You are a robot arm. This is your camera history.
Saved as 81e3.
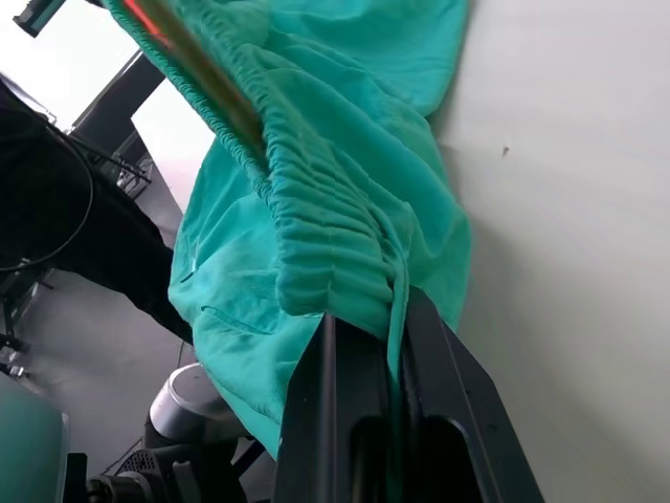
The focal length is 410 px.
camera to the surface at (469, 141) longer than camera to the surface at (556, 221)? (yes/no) yes
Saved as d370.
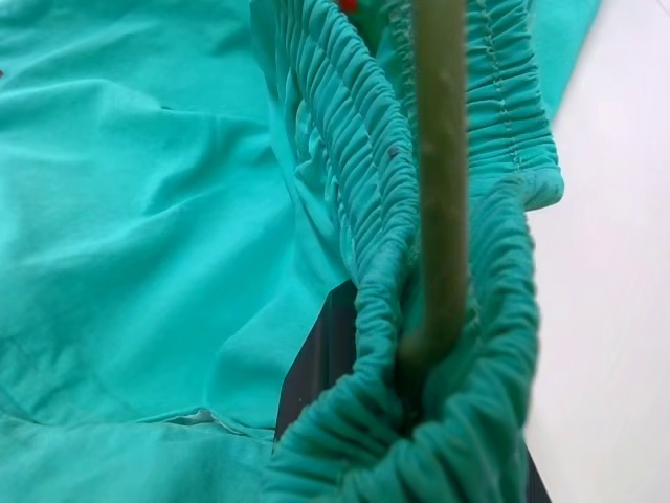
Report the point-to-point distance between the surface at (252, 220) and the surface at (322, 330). 2.9 inches
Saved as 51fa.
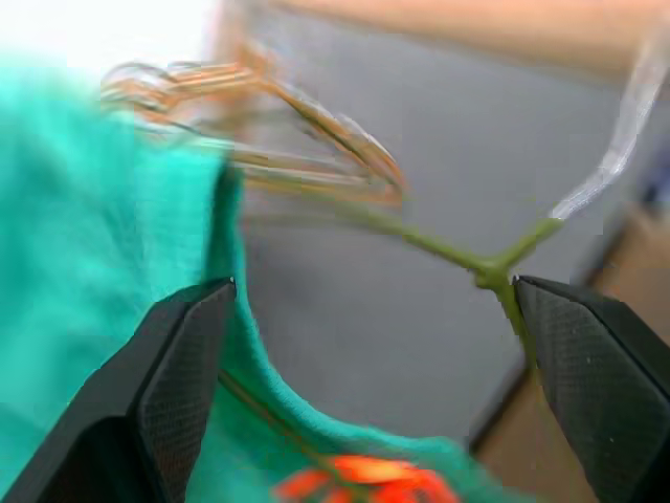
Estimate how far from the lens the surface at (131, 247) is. 4.1 inches
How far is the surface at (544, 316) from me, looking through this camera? 3.5 inches
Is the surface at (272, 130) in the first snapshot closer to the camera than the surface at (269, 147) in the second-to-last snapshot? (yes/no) yes
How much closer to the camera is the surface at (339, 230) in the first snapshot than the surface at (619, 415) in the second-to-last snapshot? 3.3 inches
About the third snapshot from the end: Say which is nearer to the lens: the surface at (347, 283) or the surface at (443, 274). the surface at (347, 283)
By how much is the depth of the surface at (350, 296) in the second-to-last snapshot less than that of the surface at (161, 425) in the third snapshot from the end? 13.0 inches
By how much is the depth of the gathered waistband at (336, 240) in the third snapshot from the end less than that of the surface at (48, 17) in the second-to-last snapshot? 3.7 inches
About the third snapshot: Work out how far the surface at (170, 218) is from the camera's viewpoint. 3.9 inches
